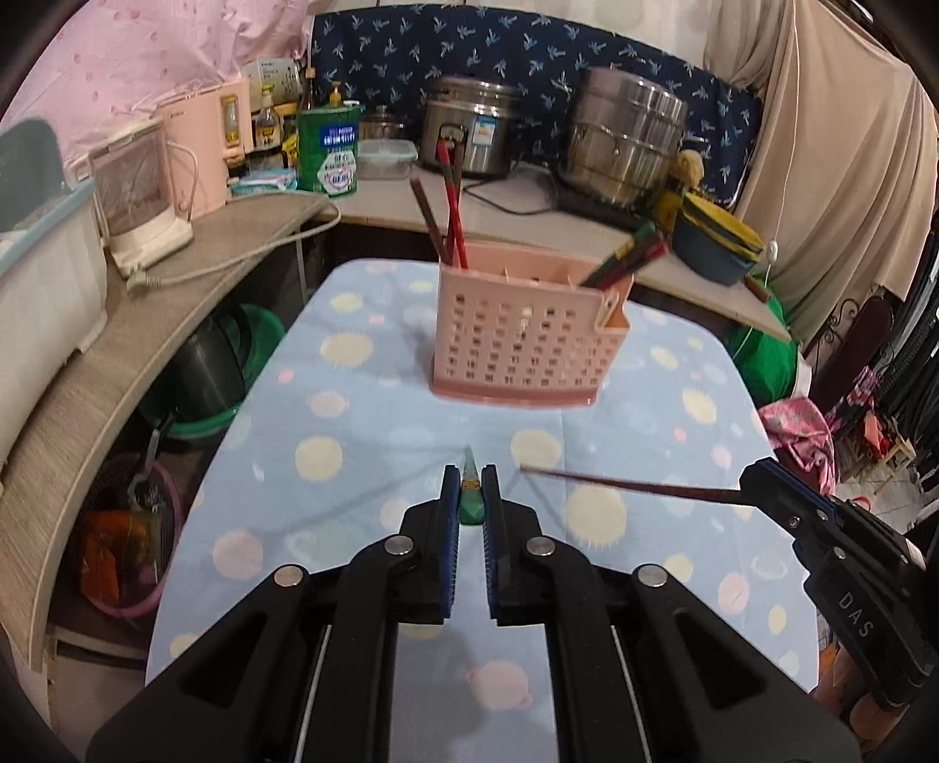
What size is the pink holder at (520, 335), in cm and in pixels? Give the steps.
Actual size ≈ 16.0 cm
Opposite edges: (526, 405), (538, 249)
Size in pixels = √((538 - 526)² + (405 - 249)²) = 156 px
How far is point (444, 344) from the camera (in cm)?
32.9
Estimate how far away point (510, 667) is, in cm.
20.3
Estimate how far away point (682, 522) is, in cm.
29.6
